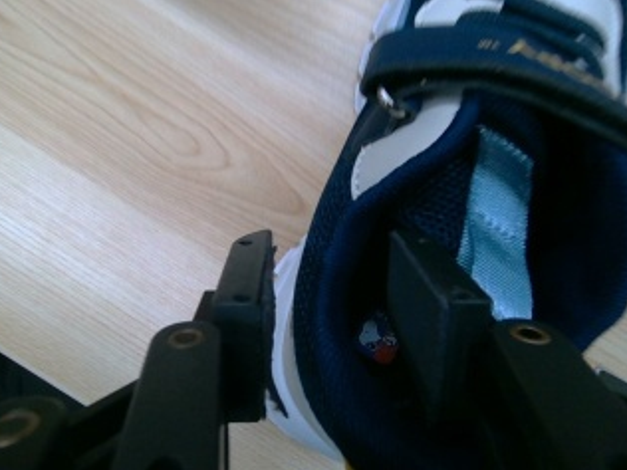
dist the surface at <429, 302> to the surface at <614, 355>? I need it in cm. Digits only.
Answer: 15.4
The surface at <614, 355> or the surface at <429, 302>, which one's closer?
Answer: surface at <429, 302>
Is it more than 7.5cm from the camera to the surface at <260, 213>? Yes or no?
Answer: Yes.
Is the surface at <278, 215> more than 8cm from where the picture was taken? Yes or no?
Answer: Yes.
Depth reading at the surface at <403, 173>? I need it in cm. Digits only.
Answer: 10.8
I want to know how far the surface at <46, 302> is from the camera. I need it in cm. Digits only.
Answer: 17.8
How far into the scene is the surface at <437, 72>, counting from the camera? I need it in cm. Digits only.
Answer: 10.4
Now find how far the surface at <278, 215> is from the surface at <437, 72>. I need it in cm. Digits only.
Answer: 9.4
